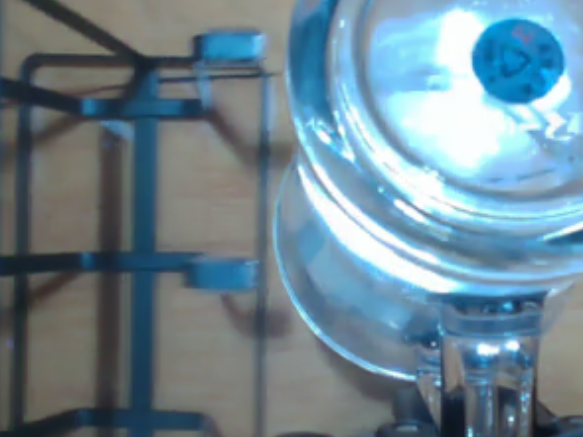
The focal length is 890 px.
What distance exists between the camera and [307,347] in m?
0.434

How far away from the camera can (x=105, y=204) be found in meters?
0.451

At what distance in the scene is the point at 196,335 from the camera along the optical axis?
44.3 centimetres

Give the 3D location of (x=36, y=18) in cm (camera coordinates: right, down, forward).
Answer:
(-13.0, -10.2, 46.0)

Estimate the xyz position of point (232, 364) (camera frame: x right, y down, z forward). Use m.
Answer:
(-0.029, 0.072, 0.440)

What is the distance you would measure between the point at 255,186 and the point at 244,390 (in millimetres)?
100

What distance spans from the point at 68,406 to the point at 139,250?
8.6 cm

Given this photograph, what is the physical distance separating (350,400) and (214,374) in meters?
0.068

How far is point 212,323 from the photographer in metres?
0.442

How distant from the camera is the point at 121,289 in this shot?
44.9 cm

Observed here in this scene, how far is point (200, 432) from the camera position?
0.441 metres

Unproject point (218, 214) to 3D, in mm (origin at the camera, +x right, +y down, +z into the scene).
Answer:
(-36, -2, 443)

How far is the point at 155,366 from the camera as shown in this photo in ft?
1.462

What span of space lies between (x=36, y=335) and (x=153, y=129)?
0.119m

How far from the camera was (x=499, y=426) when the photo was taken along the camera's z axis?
0.144 meters

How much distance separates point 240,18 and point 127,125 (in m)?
0.078

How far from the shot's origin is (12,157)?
1.510 ft

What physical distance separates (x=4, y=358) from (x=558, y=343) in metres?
0.273
